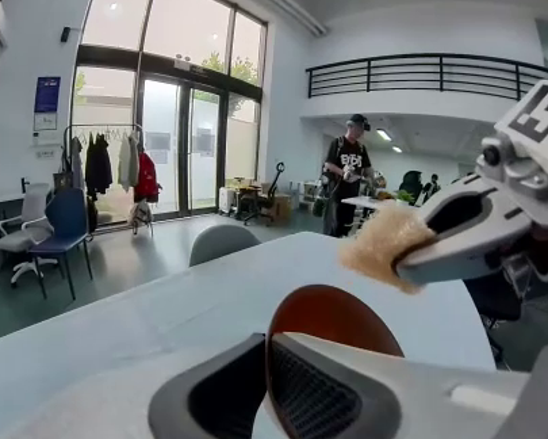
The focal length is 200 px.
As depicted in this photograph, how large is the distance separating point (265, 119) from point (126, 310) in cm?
447.9

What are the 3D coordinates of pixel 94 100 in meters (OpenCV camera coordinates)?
(-2.508, -1.722, 2.087)

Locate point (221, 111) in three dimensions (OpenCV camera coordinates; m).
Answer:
(-1.010, -2.109, 3.685)

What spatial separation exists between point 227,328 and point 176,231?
2.986 m

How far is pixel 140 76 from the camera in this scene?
2488 mm

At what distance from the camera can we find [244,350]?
83 millimetres

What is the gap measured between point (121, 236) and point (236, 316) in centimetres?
303.1

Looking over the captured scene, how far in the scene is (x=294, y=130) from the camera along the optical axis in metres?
4.685

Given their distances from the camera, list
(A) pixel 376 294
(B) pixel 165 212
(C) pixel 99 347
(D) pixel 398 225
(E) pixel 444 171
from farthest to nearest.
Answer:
(E) pixel 444 171, (B) pixel 165 212, (A) pixel 376 294, (C) pixel 99 347, (D) pixel 398 225

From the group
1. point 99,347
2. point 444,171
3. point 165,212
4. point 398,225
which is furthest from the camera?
point 444,171

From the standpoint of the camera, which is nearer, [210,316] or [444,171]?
[210,316]

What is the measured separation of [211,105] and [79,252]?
328.8 cm

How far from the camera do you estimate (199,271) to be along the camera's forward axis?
48.5cm

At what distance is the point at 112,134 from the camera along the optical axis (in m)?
2.317

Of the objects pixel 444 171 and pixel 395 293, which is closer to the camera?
pixel 395 293

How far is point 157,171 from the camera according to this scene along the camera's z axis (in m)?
3.094

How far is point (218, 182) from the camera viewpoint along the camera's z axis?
393.4 centimetres

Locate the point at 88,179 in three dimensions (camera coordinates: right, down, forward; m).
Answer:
(-2.327, -0.540, 2.021)

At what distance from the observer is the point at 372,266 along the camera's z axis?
152mm

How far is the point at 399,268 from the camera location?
14.4cm

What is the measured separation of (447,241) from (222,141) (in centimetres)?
416.6

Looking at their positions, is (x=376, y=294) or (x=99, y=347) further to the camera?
(x=376, y=294)

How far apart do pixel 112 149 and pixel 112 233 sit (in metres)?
1.222
